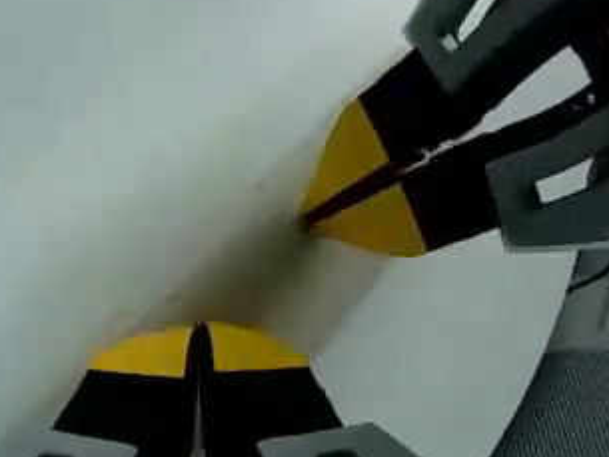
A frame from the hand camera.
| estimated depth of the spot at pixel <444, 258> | 0.220m |
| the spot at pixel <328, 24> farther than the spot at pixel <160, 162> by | 0.048m |
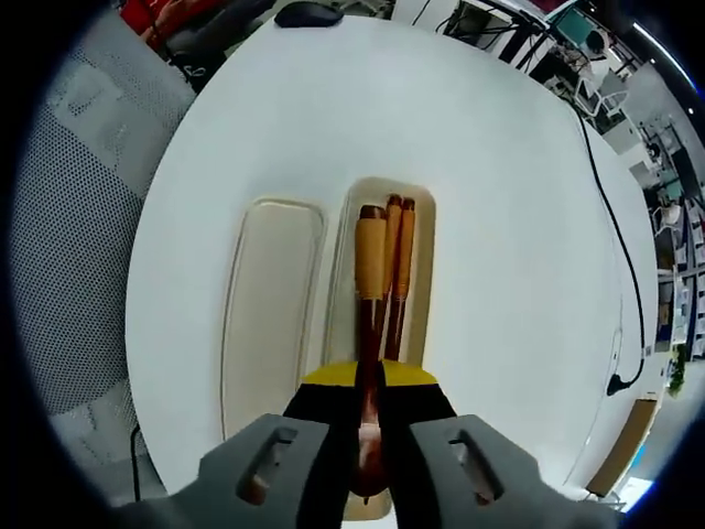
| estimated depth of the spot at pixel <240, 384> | 0.116m |
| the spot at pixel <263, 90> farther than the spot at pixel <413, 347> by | 0.039m |
